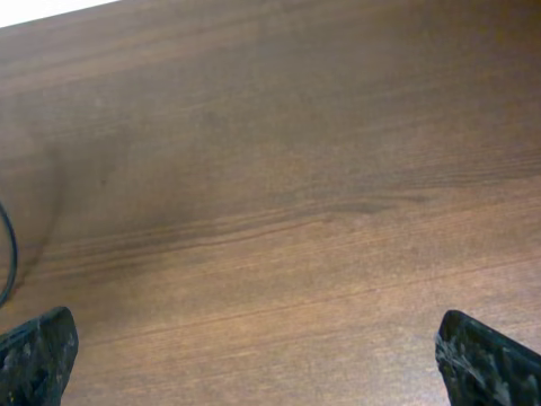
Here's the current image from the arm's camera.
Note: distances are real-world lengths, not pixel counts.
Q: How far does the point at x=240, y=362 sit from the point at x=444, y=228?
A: ~225 millimetres
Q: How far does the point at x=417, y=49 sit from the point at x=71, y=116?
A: ~437 millimetres
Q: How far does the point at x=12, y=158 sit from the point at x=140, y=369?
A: ~301 millimetres
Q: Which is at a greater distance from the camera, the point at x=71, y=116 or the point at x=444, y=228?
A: the point at x=71, y=116
